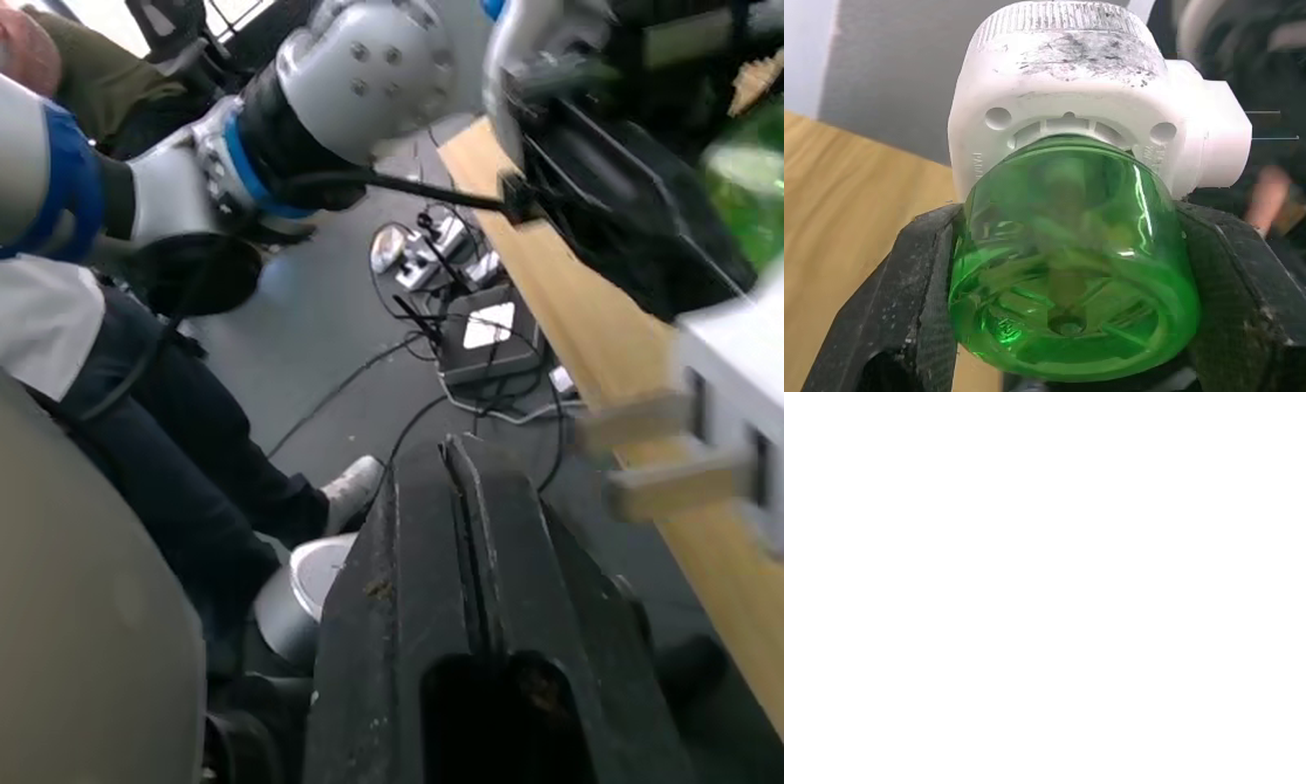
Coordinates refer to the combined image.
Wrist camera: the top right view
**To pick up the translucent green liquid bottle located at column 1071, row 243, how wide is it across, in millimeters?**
41 mm

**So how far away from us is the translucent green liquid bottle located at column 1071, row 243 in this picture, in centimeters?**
7 cm

